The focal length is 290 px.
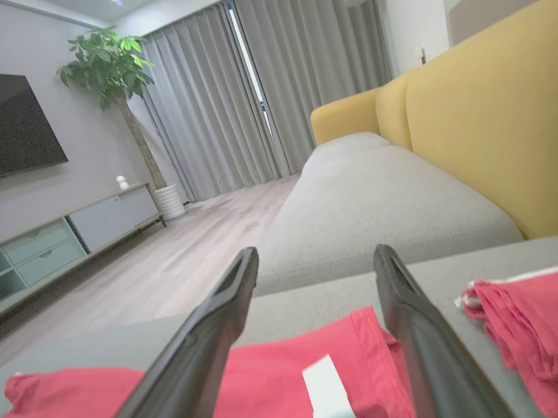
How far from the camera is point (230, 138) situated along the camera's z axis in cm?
378.5

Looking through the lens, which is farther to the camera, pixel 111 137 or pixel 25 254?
pixel 111 137

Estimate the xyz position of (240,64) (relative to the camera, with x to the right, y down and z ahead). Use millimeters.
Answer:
(-428, -1672, 3515)

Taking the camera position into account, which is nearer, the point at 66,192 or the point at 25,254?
the point at 25,254

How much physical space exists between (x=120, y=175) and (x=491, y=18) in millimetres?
3276

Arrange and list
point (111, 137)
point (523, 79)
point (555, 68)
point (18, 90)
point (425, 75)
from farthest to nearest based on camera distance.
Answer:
point (111, 137)
point (18, 90)
point (425, 75)
point (523, 79)
point (555, 68)

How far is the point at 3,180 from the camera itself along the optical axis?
215.6 cm

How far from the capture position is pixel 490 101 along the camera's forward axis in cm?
54.9

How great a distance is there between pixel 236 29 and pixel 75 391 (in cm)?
383.6

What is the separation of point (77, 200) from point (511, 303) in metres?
3.114

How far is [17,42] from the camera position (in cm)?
253.3

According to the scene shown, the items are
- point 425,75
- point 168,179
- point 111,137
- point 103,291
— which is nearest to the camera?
point 425,75

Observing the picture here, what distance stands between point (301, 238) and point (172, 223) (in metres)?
2.823

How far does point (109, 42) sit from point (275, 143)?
1883mm

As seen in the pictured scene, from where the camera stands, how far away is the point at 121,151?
329.3 centimetres

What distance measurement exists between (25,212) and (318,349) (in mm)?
2720

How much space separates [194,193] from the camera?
13.505 ft

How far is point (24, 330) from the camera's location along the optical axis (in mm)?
1687

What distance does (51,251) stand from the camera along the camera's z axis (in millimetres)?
2013

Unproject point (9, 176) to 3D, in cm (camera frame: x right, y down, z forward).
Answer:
(-191.0, -23.0, 220.9)

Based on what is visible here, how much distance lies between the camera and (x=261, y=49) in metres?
3.403

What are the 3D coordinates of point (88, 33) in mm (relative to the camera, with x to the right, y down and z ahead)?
(-1943, -1794, 3226)

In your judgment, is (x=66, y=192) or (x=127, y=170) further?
(x=127, y=170)
